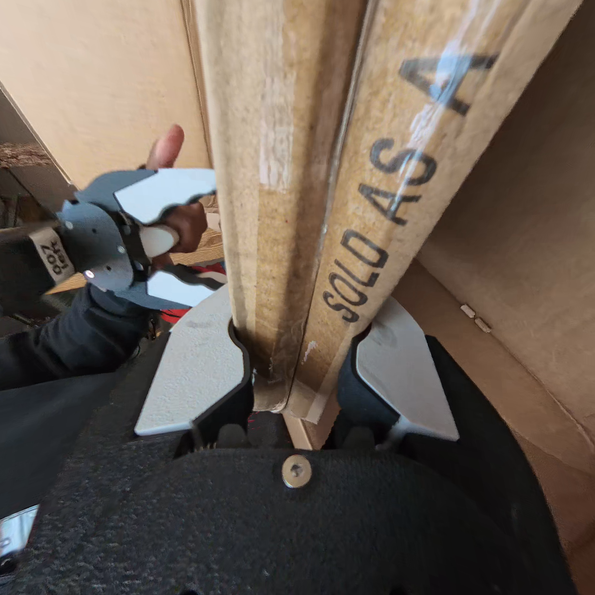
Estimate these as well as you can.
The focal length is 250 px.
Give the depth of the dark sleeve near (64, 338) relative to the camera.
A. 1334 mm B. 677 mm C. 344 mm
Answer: C.
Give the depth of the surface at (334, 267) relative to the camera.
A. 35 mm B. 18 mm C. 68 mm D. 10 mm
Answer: C.
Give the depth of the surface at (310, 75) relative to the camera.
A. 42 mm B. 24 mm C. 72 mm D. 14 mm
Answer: A.
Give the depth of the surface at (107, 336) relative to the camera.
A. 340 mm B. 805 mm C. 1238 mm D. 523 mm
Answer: A.
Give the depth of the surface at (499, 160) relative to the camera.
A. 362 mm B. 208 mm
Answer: B.
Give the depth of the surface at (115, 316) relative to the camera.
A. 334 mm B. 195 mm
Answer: A.
